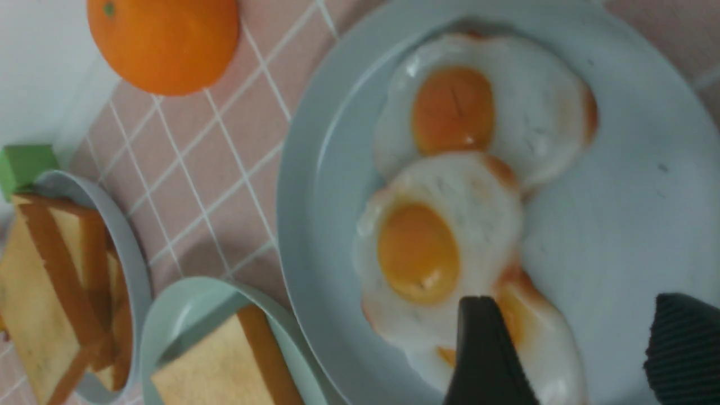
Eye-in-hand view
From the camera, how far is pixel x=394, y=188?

The camera is 8.1 in from pixel x=394, y=188.

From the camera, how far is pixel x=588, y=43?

The camera is 6.6 in from pixel x=588, y=43.

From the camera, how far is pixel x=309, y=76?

The camera is 9.8 in from pixel x=309, y=76.

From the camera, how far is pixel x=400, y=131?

The camera is 8.3 in from pixel x=400, y=131.

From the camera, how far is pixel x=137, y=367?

The camera is 14.4 in from pixel x=137, y=367.

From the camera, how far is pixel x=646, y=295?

The camera is 6.7 in from pixel x=646, y=295.

